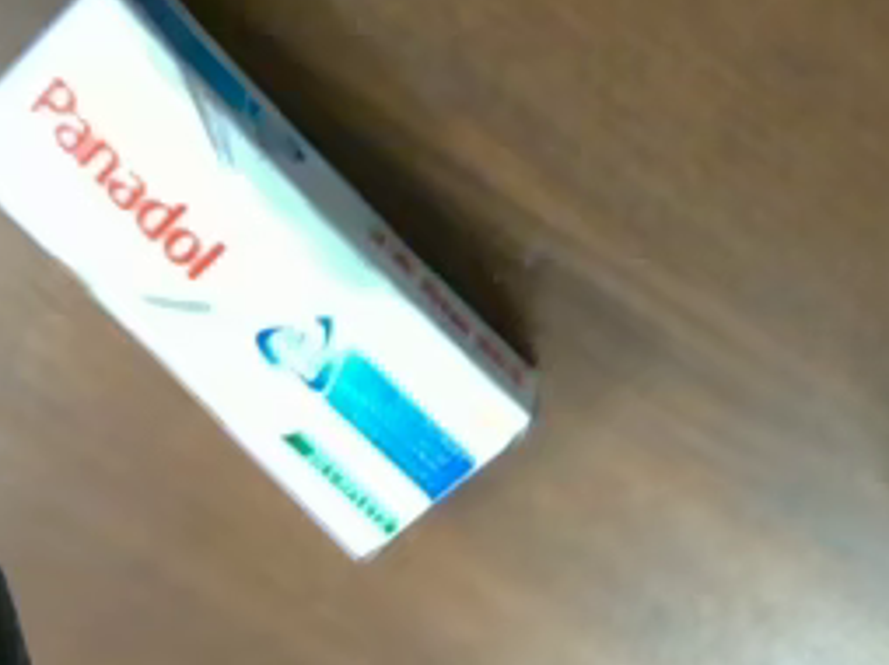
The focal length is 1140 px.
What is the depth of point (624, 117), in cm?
24.0
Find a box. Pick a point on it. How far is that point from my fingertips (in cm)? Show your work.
Where the fingertips would meet: pixel (572, 622), depth: about 9.5 cm
Box: pixel (127, 145), depth: about 22.0 cm
Forward = object depth - fingertip depth = 22.0 - 9.5 = 12.5 cm
Right of the fingertips: about -8.7 cm
Down from the fingertips: about -4.8 cm
Total distance = sqrt(forward^2 + right^2 + down^2) = sqrt(12.5^2 + (-8.7)^2 + (-4.8)^2) = 16.0 cm
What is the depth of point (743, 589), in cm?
26.4
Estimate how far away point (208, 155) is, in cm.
21.9
